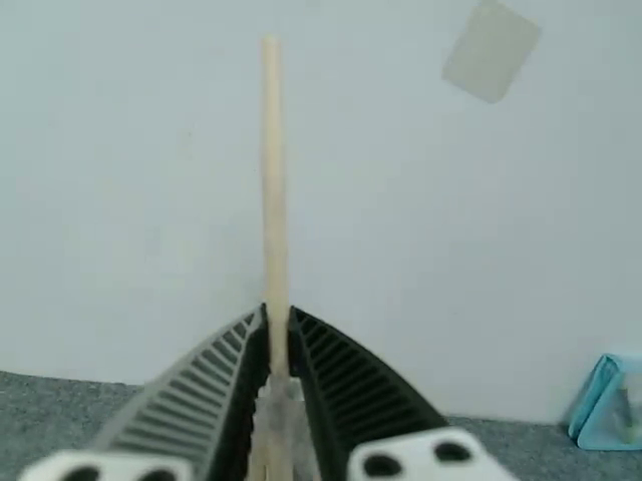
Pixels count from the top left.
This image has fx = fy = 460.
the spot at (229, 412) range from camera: 87 mm
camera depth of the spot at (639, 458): 501 mm
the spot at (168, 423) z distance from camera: 83 mm
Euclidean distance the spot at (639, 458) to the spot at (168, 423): 609 mm
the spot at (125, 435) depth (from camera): 80 mm
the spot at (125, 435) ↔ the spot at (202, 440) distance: 14 mm
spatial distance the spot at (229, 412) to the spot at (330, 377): 22 mm
